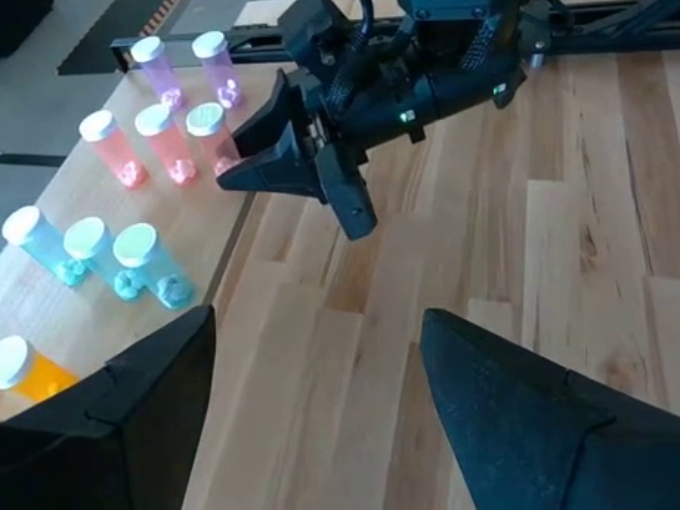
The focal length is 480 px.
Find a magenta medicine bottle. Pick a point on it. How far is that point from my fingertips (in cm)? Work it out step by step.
Where the fingertips would meet: at (328, 331), depth ≈ 11.0 cm
Magenta medicine bottle: at (210, 45), depth ≈ 37.5 cm
Forward = object depth - fingertip depth = 37.5 - 11.0 = 26.5 cm
Right of the fingertips ≈ -6.8 cm
Down from the fingertips ≈ -17.8 cm
Distance = sqrt(forward^2 + right^2 + down^2) = sqrt(26.5^2 + (-6.8)^2 + (-17.8)^2) = 32.6 cm
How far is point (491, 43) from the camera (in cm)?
27.0
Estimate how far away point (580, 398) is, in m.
0.066
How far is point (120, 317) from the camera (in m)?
0.318
